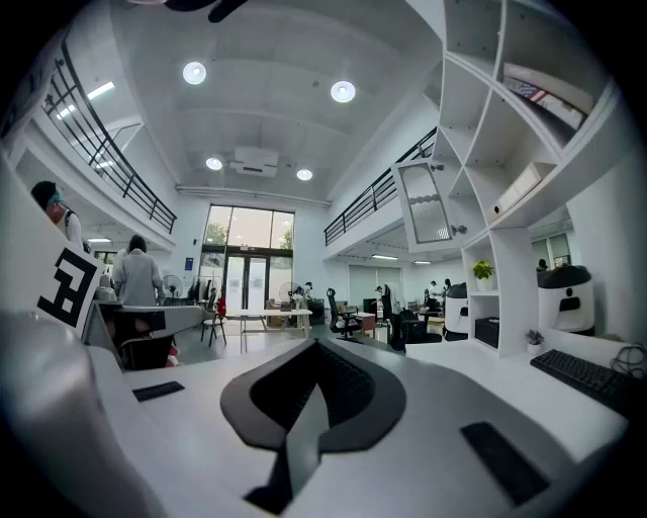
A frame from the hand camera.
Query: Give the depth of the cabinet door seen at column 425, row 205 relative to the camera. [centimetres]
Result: approx. 77.9cm
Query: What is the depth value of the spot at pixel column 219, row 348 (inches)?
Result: approx. 89.7in
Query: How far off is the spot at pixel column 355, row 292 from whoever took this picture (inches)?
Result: approx. 235.8in
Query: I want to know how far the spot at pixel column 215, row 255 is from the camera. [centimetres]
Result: approx. 482.1cm
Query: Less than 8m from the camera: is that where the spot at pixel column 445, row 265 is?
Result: yes
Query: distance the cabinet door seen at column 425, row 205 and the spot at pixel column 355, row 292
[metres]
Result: approx. 5.489m
